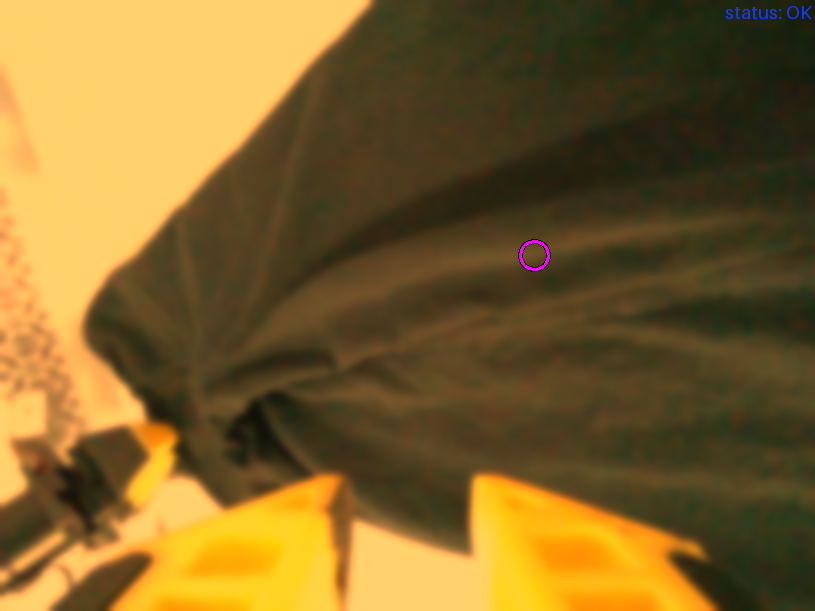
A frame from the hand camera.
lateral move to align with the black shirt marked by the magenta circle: 3.7 centimeters to the right
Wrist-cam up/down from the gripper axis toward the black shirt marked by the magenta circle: up
